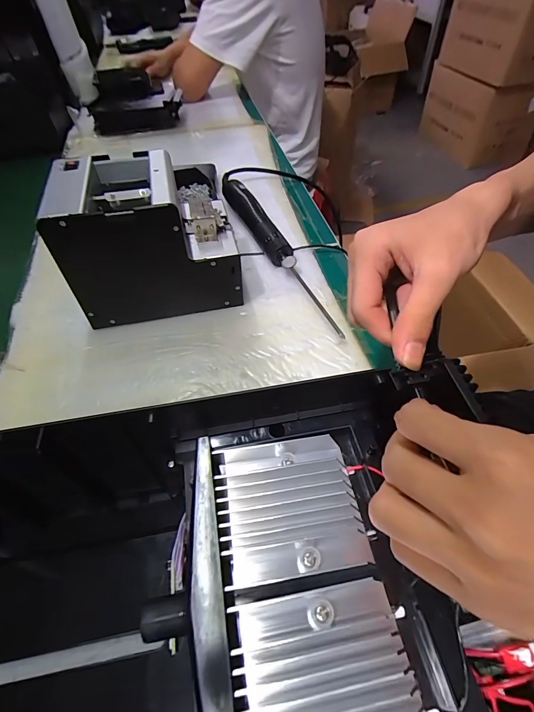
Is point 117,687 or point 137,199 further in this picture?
point 137,199

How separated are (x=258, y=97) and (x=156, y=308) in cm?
83.1

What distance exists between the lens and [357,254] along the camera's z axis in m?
0.218

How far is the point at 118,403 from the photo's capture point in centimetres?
35.1

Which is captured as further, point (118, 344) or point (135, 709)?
point (118, 344)

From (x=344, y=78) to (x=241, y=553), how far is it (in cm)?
183.4

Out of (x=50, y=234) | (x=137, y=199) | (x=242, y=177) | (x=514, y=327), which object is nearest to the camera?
(x=50, y=234)

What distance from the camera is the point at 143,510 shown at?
0.910ft

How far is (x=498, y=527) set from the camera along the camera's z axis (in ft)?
0.372

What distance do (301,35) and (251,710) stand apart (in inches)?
47.03

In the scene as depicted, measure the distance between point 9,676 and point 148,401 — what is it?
20.8cm

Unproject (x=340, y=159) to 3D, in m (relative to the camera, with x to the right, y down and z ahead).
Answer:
(0.334, -0.890, 1.608)

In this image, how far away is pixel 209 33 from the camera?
0.802 m

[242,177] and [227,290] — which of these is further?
[242,177]

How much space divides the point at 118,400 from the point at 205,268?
16.5 centimetres

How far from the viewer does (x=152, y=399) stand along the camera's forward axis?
1.164ft

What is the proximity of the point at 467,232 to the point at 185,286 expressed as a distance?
28.7 centimetres

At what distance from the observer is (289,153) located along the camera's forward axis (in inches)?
43.43

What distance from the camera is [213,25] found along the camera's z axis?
795mm

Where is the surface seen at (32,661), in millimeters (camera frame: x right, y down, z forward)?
(-150, 195, 226)

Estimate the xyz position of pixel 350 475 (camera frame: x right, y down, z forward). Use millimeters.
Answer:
(50, 71, 210)

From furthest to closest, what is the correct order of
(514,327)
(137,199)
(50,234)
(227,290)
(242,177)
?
(514,327) → (242,177) → (227,290) → (137,199) → (50,234)

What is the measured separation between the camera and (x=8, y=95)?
2.372 ft
